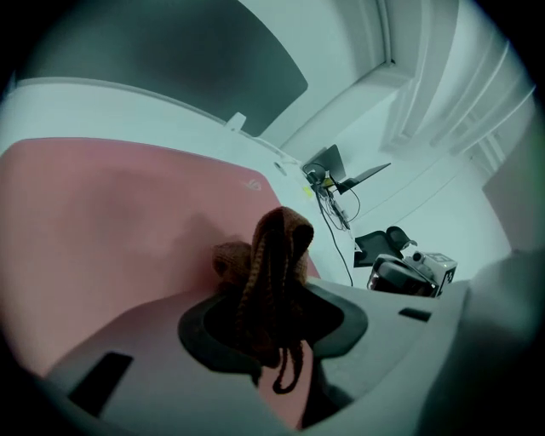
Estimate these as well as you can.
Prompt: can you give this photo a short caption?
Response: a gripper with a bunched brown cloth over a pink mat on a white table.

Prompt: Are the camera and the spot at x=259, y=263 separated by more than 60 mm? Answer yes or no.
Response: Yes

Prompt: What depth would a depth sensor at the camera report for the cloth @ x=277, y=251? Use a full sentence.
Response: The range from the camera to the cloth @ x=277, y=251 is 89 mm.

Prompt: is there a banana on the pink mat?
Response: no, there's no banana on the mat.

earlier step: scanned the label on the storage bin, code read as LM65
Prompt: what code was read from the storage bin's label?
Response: the code was LM65.

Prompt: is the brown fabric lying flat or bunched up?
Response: it's bunched up at the gripper.

